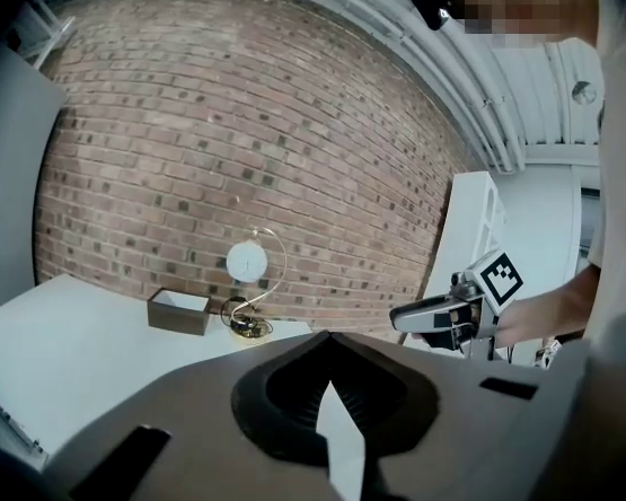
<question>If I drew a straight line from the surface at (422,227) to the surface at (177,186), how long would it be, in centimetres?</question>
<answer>~133.0 centimetres</answer>
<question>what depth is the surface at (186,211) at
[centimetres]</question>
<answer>~54.9 centimetres</answer>
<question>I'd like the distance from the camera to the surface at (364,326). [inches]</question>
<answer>~38.9 inches</answer>
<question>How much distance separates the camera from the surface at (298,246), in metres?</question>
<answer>~0.730 metres</answer>
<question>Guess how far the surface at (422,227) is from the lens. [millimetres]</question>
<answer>~1009 millimetres</answer>
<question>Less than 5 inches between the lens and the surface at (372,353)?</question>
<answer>yes</answer>
